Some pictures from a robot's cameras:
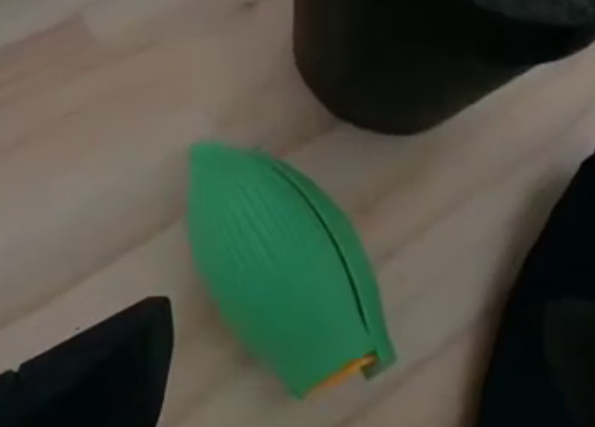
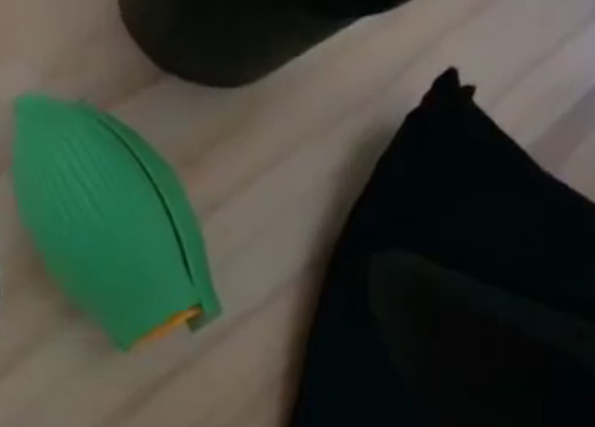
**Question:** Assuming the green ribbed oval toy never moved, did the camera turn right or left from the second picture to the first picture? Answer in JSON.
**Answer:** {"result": "left"}

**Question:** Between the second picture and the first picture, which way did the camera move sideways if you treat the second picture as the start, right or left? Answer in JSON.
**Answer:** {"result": "left"}

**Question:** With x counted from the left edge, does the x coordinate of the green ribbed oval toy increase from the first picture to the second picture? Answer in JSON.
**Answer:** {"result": "no"}

